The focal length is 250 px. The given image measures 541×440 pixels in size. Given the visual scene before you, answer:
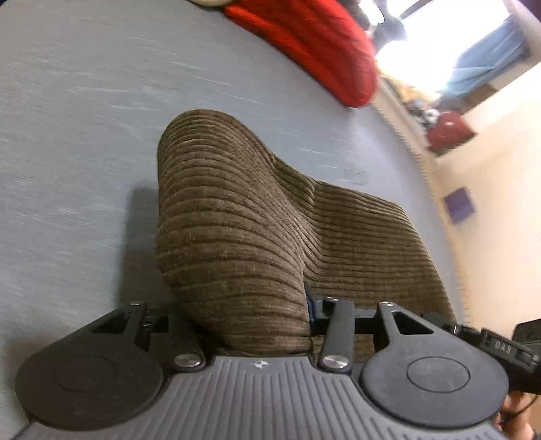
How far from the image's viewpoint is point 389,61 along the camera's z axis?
1328 millimetres

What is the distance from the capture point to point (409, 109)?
4.759 feet

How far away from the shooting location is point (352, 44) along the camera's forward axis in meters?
0.62

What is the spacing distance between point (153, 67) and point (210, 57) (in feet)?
0.60

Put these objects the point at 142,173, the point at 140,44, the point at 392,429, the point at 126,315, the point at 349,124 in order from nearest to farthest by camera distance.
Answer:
the point at 392,429
the point at 126,315
the point at 142,173
the point at 140,44
the point at 349,124

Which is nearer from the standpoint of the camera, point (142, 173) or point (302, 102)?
point (142, 173)

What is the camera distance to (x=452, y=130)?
133.1 cm

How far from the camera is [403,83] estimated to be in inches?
53.09

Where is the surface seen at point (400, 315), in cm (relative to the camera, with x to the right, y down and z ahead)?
(5.5, 3.4, 8.8)

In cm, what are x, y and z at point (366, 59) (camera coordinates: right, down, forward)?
(34.3, -59.0, 67.1)

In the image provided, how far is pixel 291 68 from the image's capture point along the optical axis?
0.72m

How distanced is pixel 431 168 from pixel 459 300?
1110 millimetres

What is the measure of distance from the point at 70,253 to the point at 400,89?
191.0 cm

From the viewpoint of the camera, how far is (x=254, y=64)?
570mm

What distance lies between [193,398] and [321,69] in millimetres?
940

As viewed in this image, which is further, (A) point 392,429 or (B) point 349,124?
(B) point 349,124

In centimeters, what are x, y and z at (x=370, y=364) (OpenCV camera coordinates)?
(2.9, 3.7, 5.9)

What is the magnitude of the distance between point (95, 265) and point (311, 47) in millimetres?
858

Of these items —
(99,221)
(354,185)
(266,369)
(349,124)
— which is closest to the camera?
(266,369)

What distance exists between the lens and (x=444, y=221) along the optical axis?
1229 millimetres

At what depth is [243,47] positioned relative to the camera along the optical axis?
0.58 metres

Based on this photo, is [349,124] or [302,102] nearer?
[302,102]

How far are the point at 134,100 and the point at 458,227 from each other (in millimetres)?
1984
